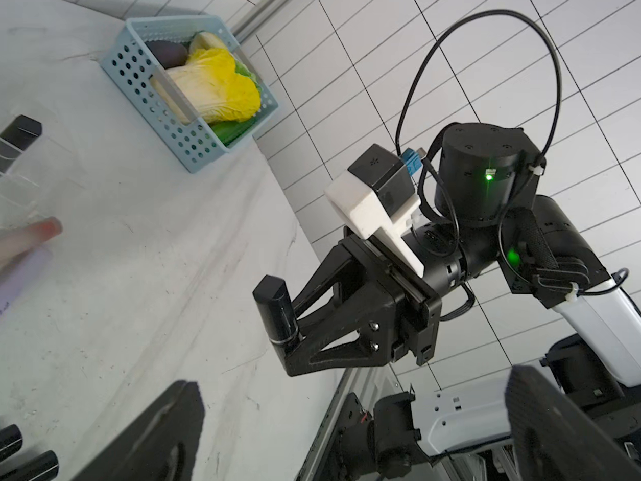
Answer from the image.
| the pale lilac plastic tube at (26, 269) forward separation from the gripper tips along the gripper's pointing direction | 18 cm |
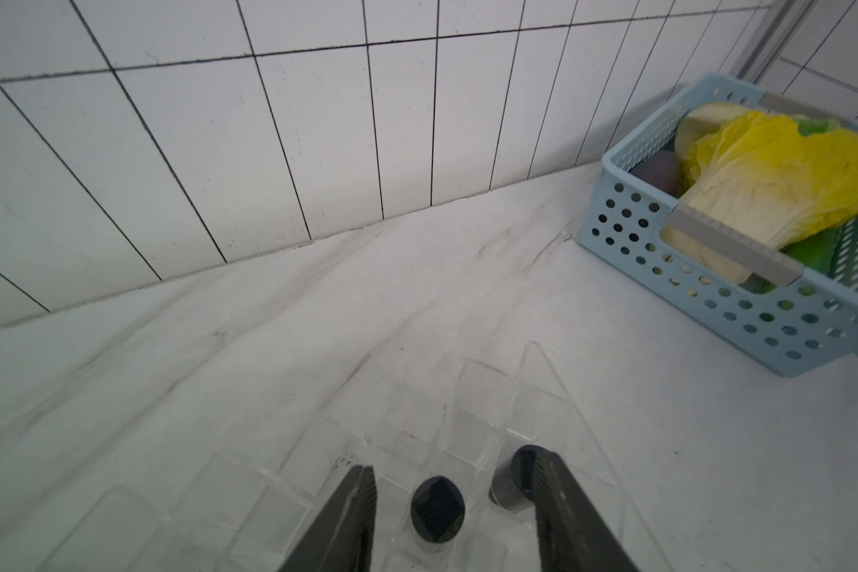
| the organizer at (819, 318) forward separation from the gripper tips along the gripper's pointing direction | 11 cm |
